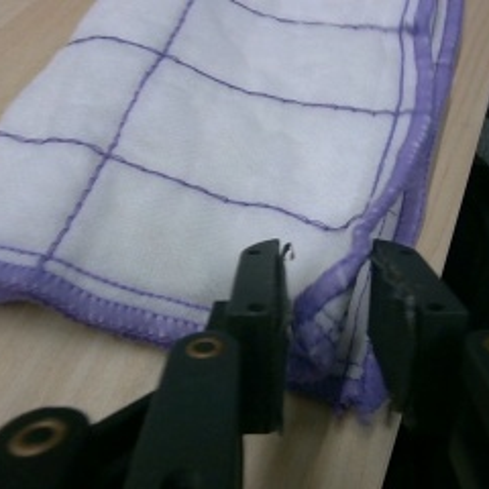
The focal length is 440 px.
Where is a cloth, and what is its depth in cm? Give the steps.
Location: (221, 127)
Opposite edges: (3, 118), (423, 207)
Size in pixels = sqrt((423 - 3)^2 + (207 - 118)^2) = 429 px
Physical size ≈ 13.2 cm
Distance from the camera = focal length * physical size / size in pixels = 440 * 13.2 / 429 = 13.5 cm
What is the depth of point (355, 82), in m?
0.160
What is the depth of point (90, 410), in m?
0.107
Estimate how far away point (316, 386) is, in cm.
11.1
